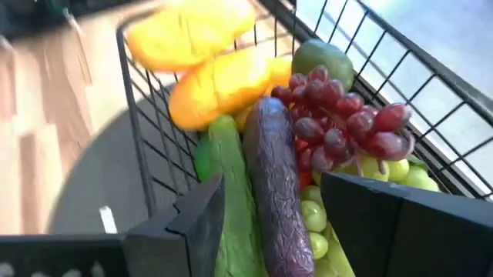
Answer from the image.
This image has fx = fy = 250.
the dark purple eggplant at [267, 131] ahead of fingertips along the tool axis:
7.9 cm
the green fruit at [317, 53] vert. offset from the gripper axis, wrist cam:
up 4.8 cm
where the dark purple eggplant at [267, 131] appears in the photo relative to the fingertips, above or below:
above
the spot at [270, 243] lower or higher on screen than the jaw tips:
lower
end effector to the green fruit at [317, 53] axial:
17.0 cm
